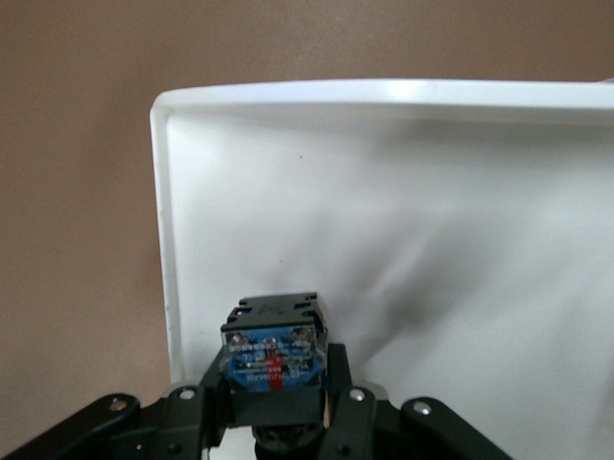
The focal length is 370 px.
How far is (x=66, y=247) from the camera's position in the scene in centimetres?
38.8

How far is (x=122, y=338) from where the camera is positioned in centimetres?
41.5

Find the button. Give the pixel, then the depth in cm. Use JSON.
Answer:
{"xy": [273, 350], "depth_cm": 11.2}

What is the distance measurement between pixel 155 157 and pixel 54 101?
29.6 centimetres

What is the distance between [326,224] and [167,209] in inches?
2.44

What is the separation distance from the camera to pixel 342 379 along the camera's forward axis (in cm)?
12.9

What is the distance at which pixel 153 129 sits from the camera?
13.6cm

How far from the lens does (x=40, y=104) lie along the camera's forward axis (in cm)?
35.1

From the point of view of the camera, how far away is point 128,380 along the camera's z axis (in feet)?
1.410

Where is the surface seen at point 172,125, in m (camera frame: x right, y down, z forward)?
(-0.052, -0.040, 0.139)

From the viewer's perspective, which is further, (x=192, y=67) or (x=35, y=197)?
(x=35, y=197)

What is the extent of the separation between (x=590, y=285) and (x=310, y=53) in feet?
0.912

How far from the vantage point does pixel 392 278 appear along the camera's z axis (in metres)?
0.141

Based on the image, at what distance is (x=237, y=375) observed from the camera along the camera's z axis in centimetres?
11.2

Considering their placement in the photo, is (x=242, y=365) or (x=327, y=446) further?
(x=242, y=365)

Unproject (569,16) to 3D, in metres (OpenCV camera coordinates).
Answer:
(0.215, -0.178, 0.305)

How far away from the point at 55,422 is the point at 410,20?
1.926ft

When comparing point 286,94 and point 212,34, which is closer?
point 286,94
